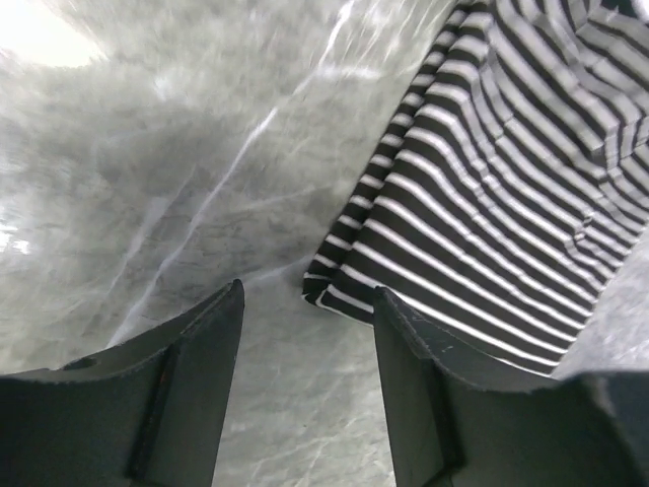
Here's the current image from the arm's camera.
Input: how far in front of the tool tip is the striped fabric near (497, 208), along the approach
Reply in plain English.
Output: 5.0 cm from the fingertips.
Input: Side of the striped fabric with respect to the end effector: left or right? Reply in plain English.
Output: Right.
